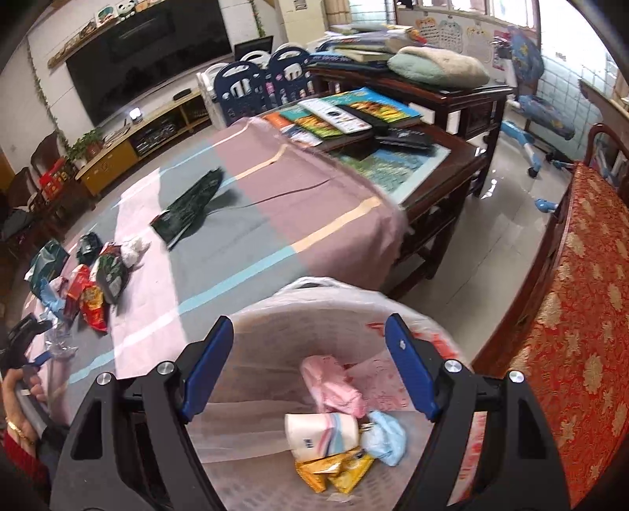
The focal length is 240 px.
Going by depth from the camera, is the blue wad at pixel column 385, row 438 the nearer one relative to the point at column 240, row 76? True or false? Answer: True.
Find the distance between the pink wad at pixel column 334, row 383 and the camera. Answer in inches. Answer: 11
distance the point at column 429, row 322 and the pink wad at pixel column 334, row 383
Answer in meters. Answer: 0.15
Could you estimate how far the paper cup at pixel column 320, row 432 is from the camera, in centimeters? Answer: 24
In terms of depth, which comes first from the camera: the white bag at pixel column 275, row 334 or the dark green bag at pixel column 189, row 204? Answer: white bag
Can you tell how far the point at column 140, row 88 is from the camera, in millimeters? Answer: 1539
